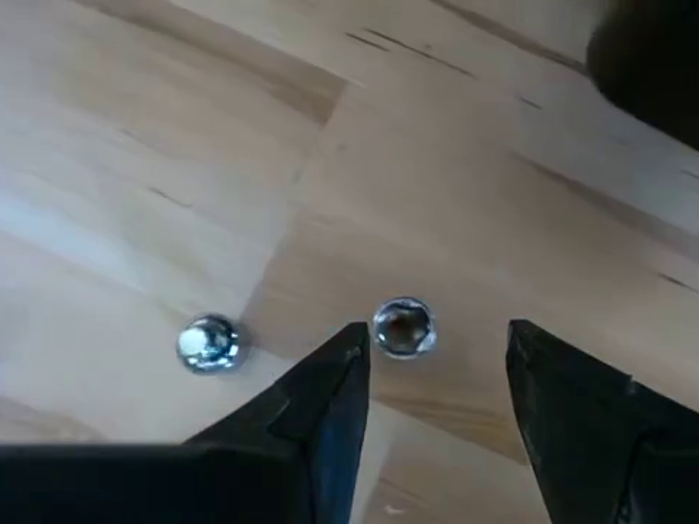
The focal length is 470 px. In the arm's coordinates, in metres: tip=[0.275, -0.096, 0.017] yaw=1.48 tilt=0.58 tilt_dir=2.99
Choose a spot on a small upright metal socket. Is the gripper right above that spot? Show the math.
Small upright metal socket: pixel (402, 326)
Going straight down, the gripper lands at: (432, 343)
Offset right in the picture ≈ -0.009 m
Offset up in the picture ≈ 0.005 m
Picture right, in the arm's axes = (cos(yaw), sin(yaw)) = (cos(1.48), sin(1.48)) = (0.091, 0.996)
Picture up, in the arm's axes = (-sin(yaw), cos(yaw)) = (-0.996, 0.091)
Move = offset right × picture right + offset up × picture up = -0.009 × (0.091, 0.996) + 0.005 × (-0.996, 0.091) = (-0.006, -0.009) m
Target = tip + move = (0.275, -0.096) + (-0.006, -0.009) = (0.269, -0.105) m
Length of the move = √((-0.006)² + (-0.009)²) = 0.011 m
Lined up (within 0.02 m)? 0.011 < 0.02, so yes
